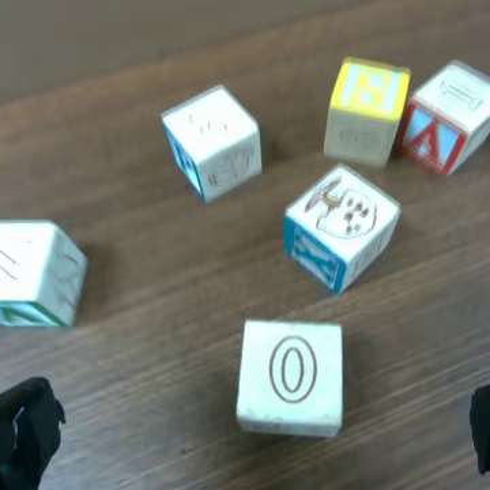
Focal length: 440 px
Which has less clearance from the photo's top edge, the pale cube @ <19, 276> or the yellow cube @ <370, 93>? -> The yellow cube.
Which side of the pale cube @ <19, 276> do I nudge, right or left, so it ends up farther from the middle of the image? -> Right.
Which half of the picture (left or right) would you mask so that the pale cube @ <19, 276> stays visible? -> Right.
